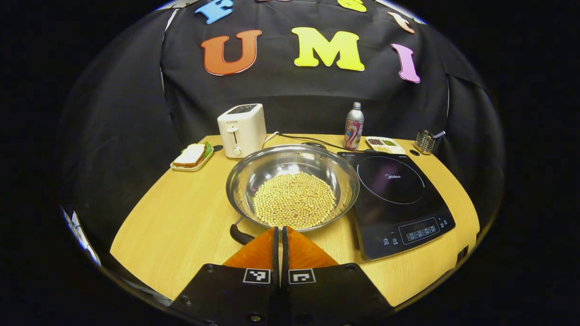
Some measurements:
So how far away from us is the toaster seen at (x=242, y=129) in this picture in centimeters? 41.2 centimeters.
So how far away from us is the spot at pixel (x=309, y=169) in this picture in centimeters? 37.9 centimeters.
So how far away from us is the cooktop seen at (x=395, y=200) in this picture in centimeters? 24.6 centimeters.
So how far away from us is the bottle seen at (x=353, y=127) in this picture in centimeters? 45.7 centimeters.
